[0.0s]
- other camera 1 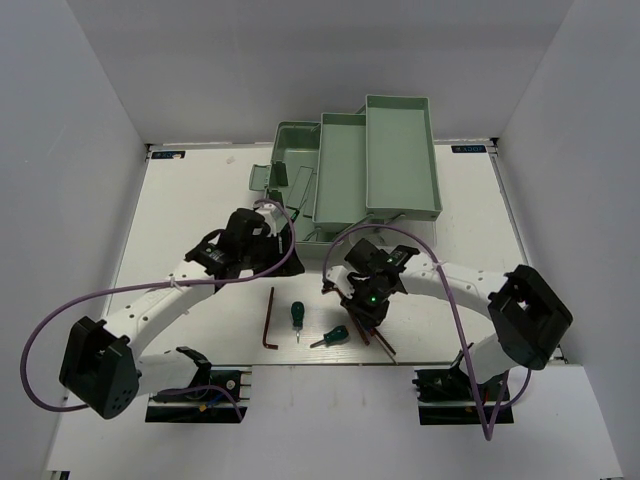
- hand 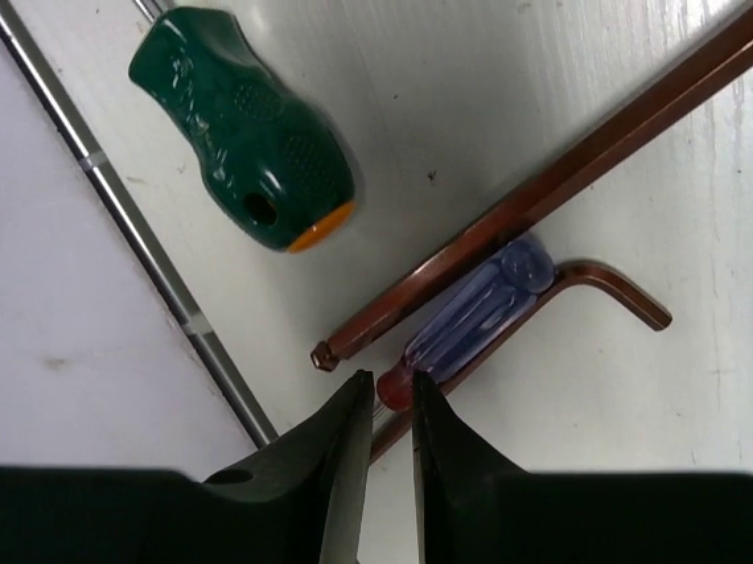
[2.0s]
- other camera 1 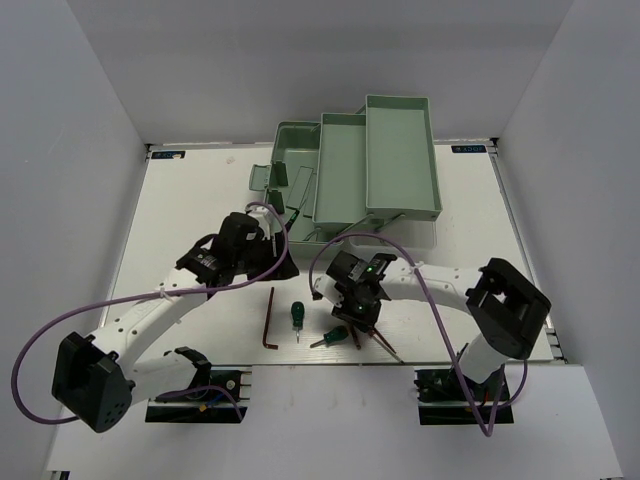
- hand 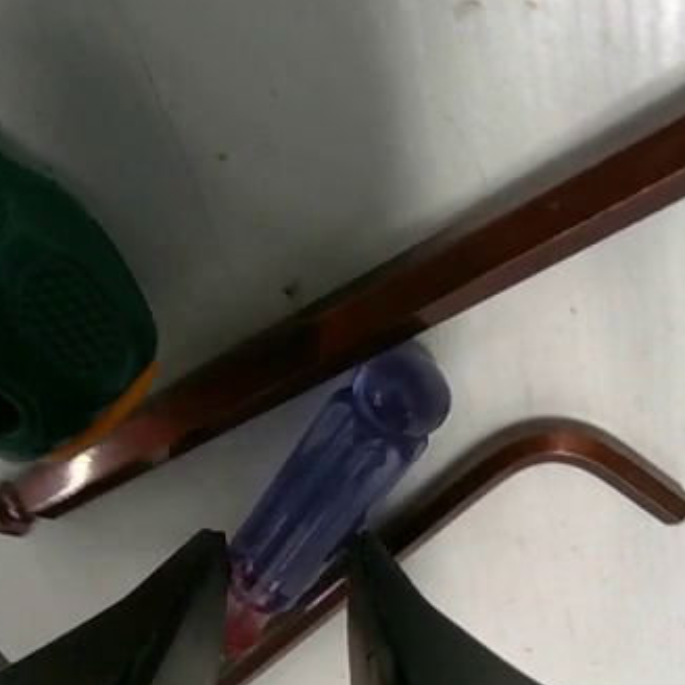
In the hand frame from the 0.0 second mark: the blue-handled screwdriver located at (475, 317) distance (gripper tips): 3.0 centimeters.
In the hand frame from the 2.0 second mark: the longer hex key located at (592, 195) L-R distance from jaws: Right by 4.2 centimeters.
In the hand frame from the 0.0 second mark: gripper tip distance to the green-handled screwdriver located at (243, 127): 7.7 centimeters.
